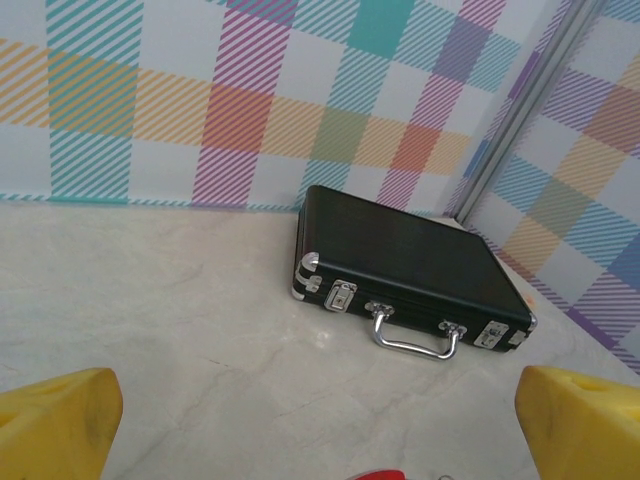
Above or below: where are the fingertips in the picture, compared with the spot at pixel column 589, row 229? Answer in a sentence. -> The fingertips appear below the spot at pixel column 589, row 229 in the picture.
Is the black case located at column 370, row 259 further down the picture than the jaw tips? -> No.
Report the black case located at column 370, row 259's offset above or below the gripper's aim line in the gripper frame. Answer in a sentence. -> It's 0.149 m down in the gripper's frame.
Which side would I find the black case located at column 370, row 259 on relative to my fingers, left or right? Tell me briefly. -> Right!
